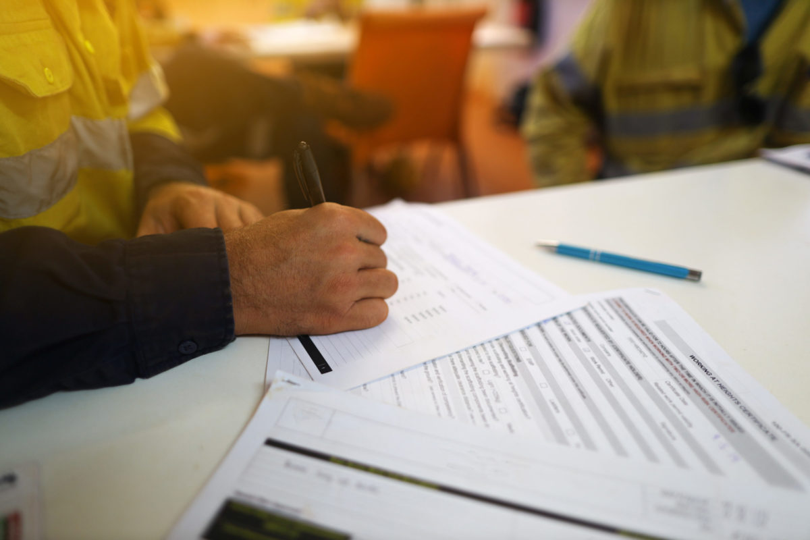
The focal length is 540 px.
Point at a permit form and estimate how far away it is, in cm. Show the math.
Position in the image: (434, 300)
Edge pixels: (303, 361), (517, 264)
Span in the image = √((517 − 303)² + (361 − 264)²) = 235 px
True span ≈ 18.4 cm
Distance from the camera = focal length × true span ÷ span in the image = 540 × 18.4 ÷ 235 = 42.3 cm
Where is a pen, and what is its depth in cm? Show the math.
Position in the image: (622, 260)
Edge pixels: (538, 243), (700, 277)
Span in the image = √((700 − 538)² + (277 − 243)²) = 166 px
True span ≈ 14.4 cm
Distance from the camera = focal length × true span ÷ span in the image = 540 × 14.4 ÷ 166 = 46.8 cm
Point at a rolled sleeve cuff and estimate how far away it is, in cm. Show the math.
Position in the image: (179, 298)
Edge pixels: (169, 368), (187, 230)
Span in the image = √((187 − 169)² + (368 − 230)²) = 139 px
True span ≈ 9.3 cm
Distance from the camera = focal length × true span ÷ span in the image = 540 × 9.3 ÷ 139 = 36.1 cm
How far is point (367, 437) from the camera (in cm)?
31.6
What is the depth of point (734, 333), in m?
0.395
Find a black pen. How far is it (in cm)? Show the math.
Position in the image: (308, 174)
Edge pixels: (299, 142), (316, 203)
Span in the image = √((316 − 299)² + (203 − 142)²) = 63 px
True span ≈ 4.7 cm
Distance from the camera = focal length × true span ÷ span in the image = 540 × 4.7 ÷ 63 = 40.3 cm
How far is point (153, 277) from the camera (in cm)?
36.0
